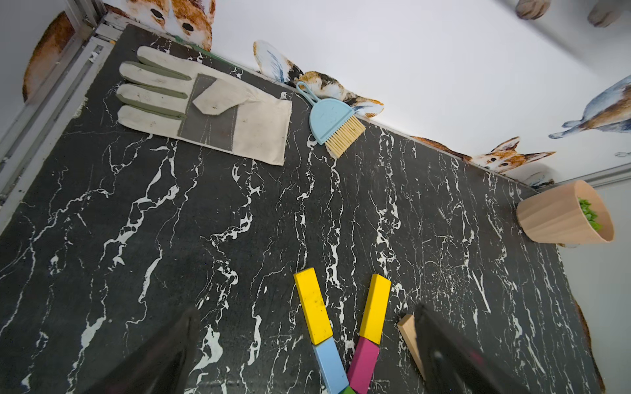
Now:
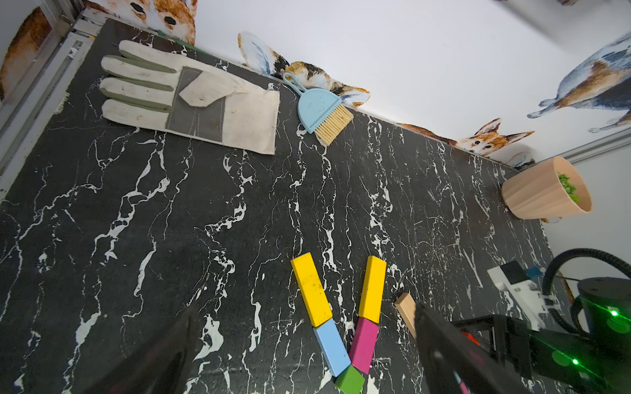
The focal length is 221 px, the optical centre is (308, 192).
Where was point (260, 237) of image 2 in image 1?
[265, 249]
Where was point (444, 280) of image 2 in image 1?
[450, 303]
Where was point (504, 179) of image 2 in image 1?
[520, 199]
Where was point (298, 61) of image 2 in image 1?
[312, 71]
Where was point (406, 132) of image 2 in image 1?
[419, 146]
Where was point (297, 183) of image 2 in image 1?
[304, 195]
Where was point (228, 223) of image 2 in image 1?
[233, 233]
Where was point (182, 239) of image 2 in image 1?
[188, 247]
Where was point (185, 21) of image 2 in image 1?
[203, 28]
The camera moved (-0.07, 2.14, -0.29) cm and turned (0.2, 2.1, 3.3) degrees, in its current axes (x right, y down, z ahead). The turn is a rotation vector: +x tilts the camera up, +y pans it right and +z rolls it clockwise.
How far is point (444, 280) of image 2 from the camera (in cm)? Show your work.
Match in image 1: (450, 303)
Lens distortion: small, but non-square pixels can throw off triangulation
Estimated depth: about 42.5 cm
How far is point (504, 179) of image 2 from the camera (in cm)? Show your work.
Match in image 1: (520, 199)
Lens distortion: small
Without the rotation = (520, 199) rotated by (-0.2, -2.1, -3.3) degrees = (505, 188)
Parallax in y = 188 - 179 = 9 px, too small to triangulate
Estimated depth: about 63.4 cm
